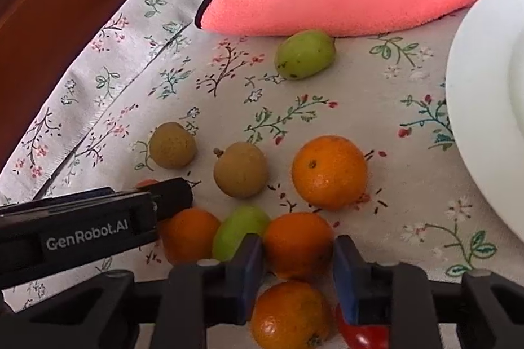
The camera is 162 millimetres above the tabletop.
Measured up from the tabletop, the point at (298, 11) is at 17 millimetres.
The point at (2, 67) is 83 millimetres above the tabletop.
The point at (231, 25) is 17 millimetres above the tabletop.
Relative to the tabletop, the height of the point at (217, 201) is 0 millimetres.
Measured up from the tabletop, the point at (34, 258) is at 94 millimetres.
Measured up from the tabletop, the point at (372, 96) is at 0 millimetres.
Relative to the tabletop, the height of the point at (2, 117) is 54 millimetres.
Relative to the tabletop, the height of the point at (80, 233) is 82 millimetres.
